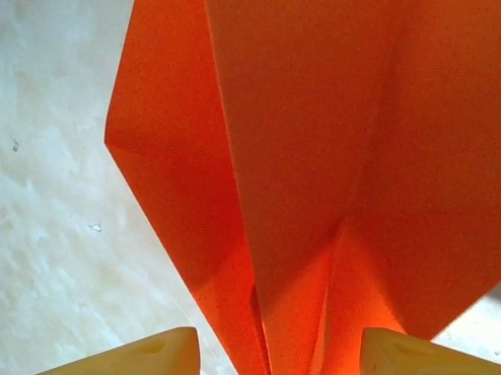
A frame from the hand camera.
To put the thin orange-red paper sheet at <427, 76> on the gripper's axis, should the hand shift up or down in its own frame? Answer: up
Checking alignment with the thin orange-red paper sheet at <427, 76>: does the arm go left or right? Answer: right
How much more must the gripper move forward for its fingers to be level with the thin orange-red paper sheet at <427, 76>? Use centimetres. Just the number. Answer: 3
